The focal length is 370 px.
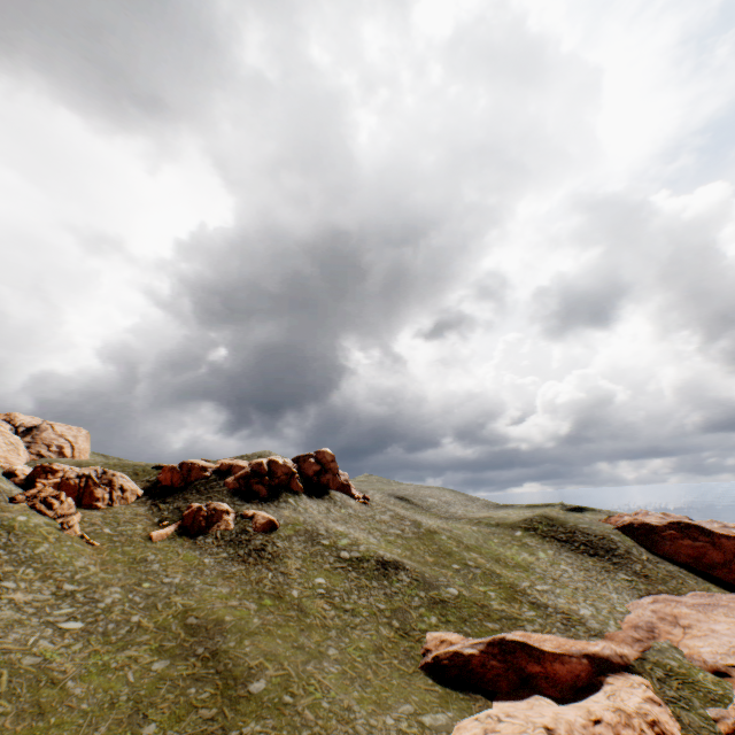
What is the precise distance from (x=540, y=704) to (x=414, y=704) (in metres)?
9.20

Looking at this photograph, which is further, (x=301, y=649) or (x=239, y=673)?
(x=301, y=649)

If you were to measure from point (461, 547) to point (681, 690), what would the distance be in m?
26.6

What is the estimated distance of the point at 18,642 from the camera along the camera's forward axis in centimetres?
2452

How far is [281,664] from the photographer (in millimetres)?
26234

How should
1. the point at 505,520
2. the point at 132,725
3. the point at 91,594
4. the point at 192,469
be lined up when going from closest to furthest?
the point at 132,725
the point at 91,594
the point at 192,469
the point at 505,520

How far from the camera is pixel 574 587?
45281 mm

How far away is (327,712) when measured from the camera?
911 inches

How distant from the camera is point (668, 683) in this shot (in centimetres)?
2956

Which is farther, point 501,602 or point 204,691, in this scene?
point 501,602

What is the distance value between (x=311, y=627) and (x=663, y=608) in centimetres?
3894

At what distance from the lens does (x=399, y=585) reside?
40094 mm

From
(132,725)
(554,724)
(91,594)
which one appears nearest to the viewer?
(132,725)

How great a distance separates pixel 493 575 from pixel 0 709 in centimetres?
4399

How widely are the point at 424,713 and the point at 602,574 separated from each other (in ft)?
122

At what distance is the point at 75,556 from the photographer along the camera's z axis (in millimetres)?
35062

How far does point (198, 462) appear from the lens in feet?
194

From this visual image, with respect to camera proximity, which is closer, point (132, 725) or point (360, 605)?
point (132, 725)

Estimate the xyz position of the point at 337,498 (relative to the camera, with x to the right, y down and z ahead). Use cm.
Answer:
(-508, 2194, 6131)

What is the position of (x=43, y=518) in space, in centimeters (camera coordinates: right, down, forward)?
(-3385, 1576, 3834)

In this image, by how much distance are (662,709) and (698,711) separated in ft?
12.2

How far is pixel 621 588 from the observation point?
46469 millimetres

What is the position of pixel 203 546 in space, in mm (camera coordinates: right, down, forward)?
(-18787, 20500, 42188)
